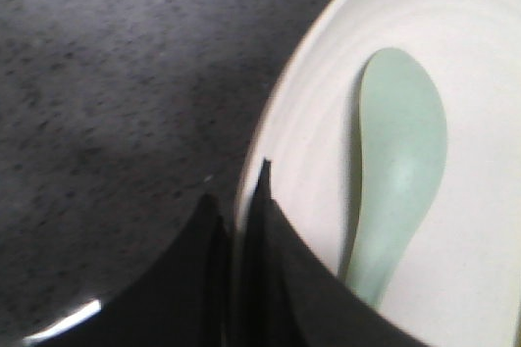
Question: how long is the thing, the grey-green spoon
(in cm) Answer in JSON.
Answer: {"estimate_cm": 9}

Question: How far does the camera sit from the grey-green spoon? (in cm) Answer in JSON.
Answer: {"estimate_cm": 19}

